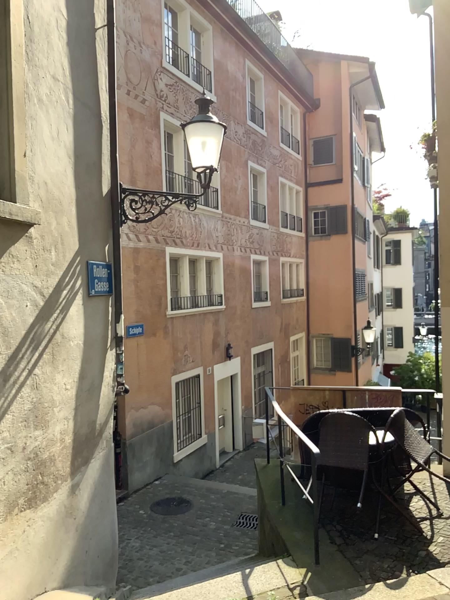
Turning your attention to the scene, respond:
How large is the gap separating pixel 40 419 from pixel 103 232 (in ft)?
6.10

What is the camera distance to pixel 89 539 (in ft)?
15.0

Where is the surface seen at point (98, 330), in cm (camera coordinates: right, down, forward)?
(-116, 29, 456)

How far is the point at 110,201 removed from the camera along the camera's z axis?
4.78 m

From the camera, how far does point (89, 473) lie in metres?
4.45

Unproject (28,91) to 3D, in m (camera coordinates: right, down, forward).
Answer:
(-1.37, -1.43, 3.46)

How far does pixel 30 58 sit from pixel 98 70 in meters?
1.24

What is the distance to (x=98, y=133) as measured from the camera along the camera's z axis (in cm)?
461

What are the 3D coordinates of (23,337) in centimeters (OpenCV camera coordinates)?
(-135, 26, 334)

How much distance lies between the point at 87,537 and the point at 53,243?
8.73 feet

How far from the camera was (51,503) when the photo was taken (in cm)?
371

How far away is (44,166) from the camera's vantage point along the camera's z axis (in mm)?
3613

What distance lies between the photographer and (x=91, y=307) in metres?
4.41

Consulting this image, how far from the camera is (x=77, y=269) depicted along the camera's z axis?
413cm

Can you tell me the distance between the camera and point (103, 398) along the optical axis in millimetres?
4695
